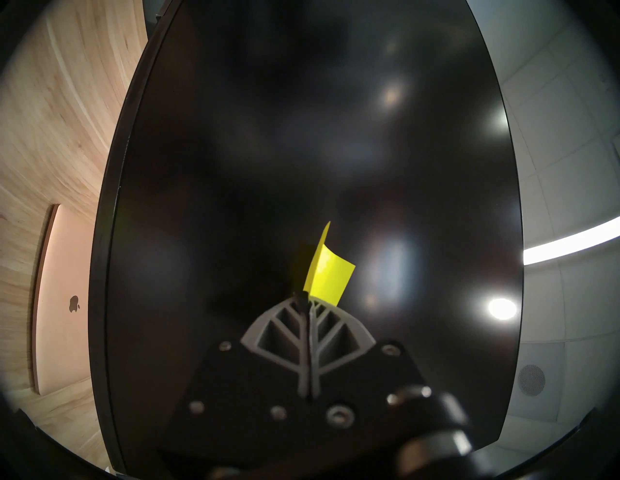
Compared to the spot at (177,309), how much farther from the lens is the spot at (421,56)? about 58 millimeters
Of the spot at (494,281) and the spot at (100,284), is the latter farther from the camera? nope
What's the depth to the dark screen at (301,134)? about 170 millimeters
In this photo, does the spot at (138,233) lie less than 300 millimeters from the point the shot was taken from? yep
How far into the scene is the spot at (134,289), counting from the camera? about 138 millimeters
